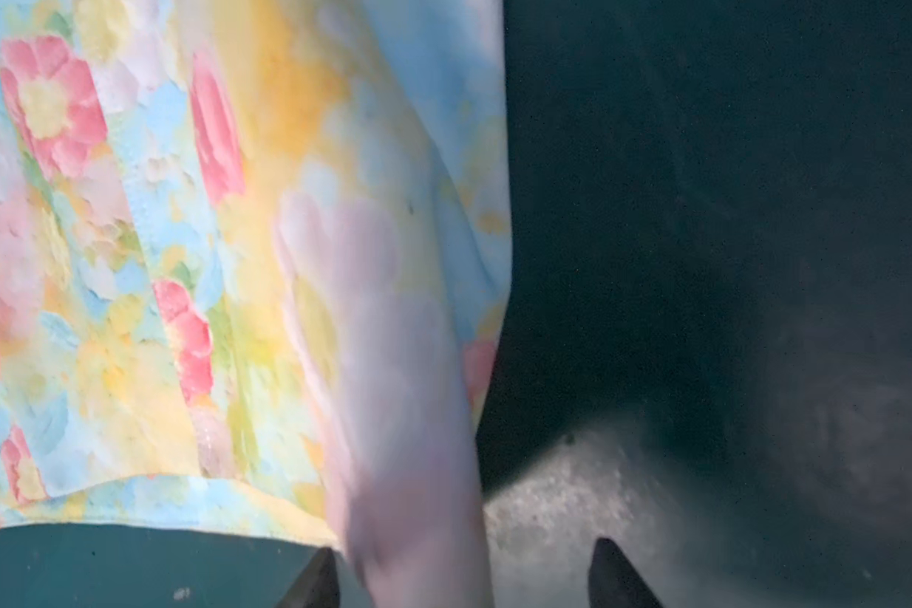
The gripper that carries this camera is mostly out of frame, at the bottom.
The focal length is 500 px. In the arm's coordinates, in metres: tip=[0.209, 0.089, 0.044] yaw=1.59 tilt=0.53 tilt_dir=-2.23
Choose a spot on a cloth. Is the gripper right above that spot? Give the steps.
Cloth: at (127, 114)
Going straight down, the gripper lands at: (512, 493)
Error right in the picture ~ -0.125 m
Error up in the picture ~ 0.096 m
Picture right, in the arm's axes = (cos(yaw), sin(yaw)) = (cos(1.59), sin(1.59)) = (-0.019, 1.000)
Picture up, in the arm's axes = (-sin(yaw), cos(yaw)) = (-1.000, -0.019)
Move = error right * picture right + error up * picture up = -0.125 * (-0.019, 1.000) + 0.096 * (-1.000, -0.019) = (-0.094, -0.127) m
New position = tip + move = (0.209, 0.089) + (-0.094, -0.127) = (0.115, -0.038) m
Distance to move = sqrt((-0.094)**2 + (-0.127)**2) = 0.158 m
Lined up (within 0.02 m)? 0.158 >= 0.02, so no
